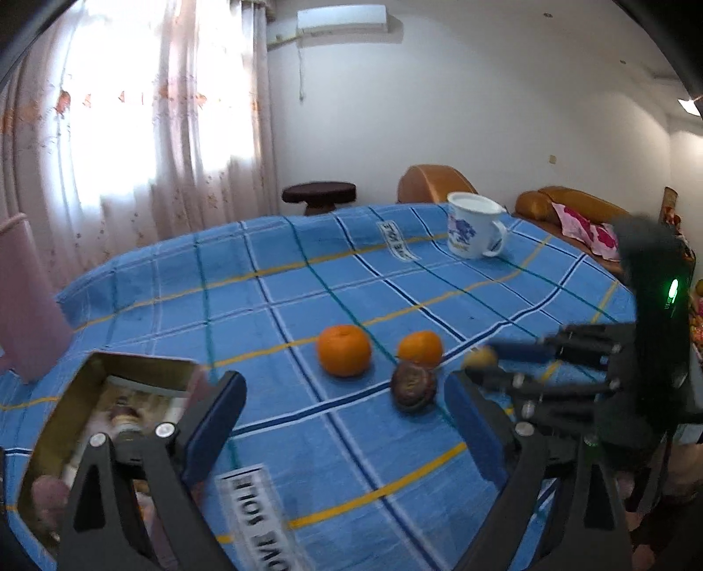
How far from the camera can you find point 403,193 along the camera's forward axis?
5.953 feet

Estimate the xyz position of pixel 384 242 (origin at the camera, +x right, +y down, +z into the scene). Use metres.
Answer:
(0.067, -0.096, 0.433)

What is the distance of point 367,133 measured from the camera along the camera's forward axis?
2.080 metres

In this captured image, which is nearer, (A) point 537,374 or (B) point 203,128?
(A) point 537,374

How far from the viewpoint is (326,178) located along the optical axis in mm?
2346

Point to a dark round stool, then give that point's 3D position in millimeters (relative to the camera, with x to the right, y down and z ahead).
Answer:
(318, 193), at (-191, -805, 1908)

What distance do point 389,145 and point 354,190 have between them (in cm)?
64.0

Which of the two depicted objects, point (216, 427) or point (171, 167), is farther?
point (171, 167)

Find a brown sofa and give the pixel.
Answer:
[567,200]

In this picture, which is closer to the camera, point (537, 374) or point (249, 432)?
point (249, 432)

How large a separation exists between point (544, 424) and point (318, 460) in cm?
13.8

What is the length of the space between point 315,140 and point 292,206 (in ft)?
2.203

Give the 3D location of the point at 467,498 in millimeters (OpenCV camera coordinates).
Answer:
(79, 126, 123)

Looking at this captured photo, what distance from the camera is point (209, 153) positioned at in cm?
136.3

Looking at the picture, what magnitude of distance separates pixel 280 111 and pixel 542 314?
8.602ft

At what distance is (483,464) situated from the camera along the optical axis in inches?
2.64

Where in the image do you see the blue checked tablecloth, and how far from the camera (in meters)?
(307,299), 0.321 meters

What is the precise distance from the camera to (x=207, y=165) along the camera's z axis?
4.505 feet

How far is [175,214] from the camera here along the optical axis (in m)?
1.129

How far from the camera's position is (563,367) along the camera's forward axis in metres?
0.196
